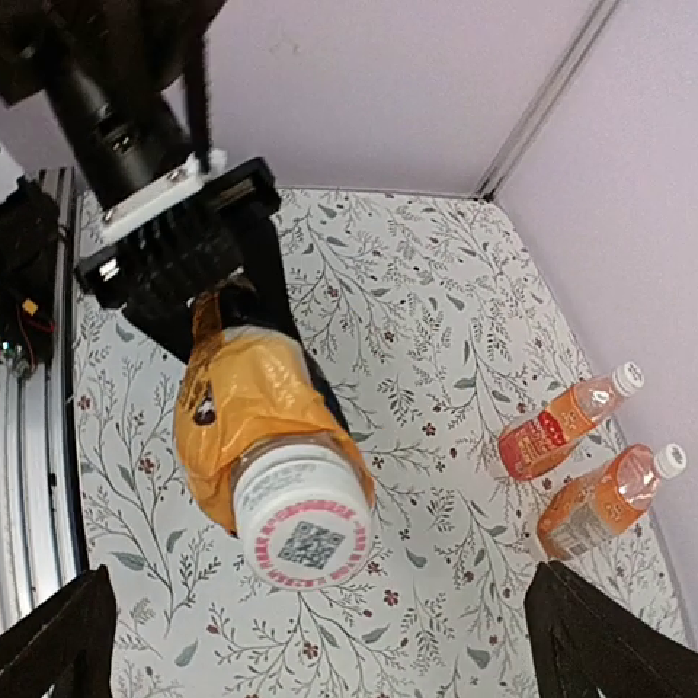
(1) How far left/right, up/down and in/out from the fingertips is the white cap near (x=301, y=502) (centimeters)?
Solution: 0.4 left / 2.0 up / 1.0 forward
